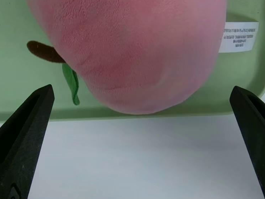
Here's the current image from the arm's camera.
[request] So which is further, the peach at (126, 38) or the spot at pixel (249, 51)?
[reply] the spot at pixel (249, 51)
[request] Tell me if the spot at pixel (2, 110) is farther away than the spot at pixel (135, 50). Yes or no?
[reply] yes
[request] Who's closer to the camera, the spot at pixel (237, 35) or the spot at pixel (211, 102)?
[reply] the spot at pixel (237, 35)
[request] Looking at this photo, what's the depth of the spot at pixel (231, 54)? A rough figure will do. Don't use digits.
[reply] nineteen centimetres
